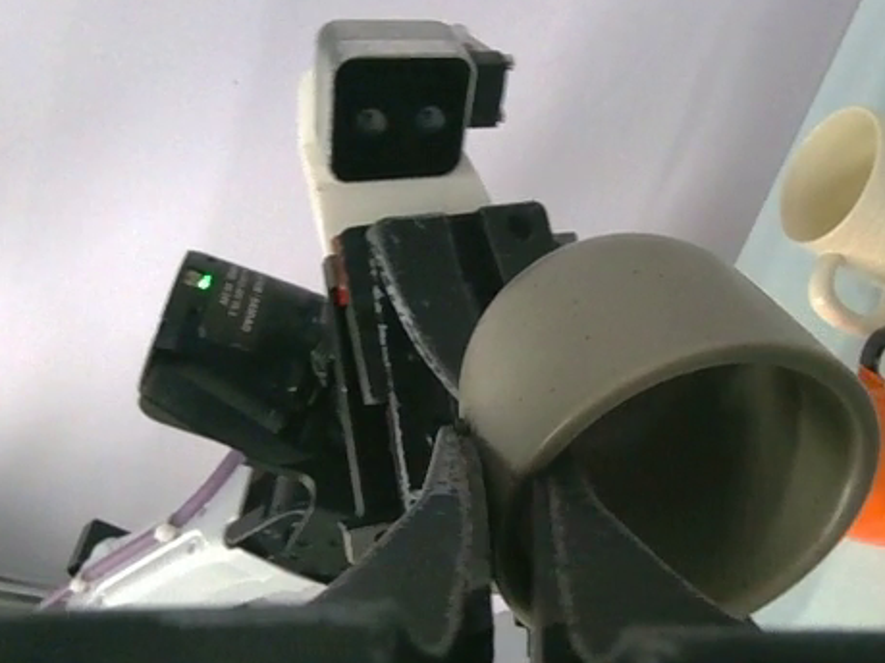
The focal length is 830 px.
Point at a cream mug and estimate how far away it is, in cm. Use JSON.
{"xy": [884, 185], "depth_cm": 47.2}
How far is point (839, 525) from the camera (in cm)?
14.6
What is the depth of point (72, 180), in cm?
68.3
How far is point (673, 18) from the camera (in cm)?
73.0
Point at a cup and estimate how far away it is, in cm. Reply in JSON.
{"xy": [641, 367], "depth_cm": 11.8}
